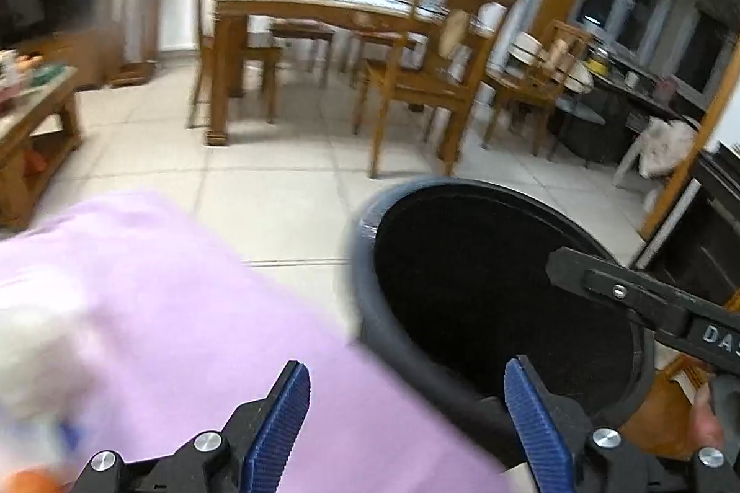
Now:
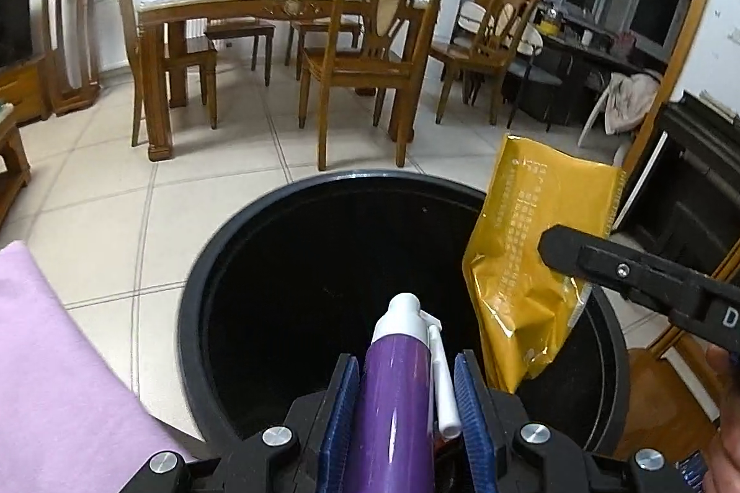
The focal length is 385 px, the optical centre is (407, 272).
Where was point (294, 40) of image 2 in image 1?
[352, 49]
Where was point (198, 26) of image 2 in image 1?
[263, 23]
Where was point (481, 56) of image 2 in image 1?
[531, 88]
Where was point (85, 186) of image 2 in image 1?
[137, 159]
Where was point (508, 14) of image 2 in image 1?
[560, 49]
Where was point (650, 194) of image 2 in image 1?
[677, 238]
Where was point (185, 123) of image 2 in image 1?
[240, 113]
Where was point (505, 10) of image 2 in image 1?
[557, 44]
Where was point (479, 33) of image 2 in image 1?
[531, 65]
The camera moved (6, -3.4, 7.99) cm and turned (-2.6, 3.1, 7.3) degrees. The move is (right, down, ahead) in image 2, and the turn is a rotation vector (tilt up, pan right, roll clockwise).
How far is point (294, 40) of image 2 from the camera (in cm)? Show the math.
Match in image 1: (352, 49)
Lens distortion: too large to triangulate
Estimated depth ~ 264.4 cm
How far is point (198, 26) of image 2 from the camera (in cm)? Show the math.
Match in image 1: (263, 23)
Lens distortion: too large to triangulate
Estimated depth ~ 197.2 cm
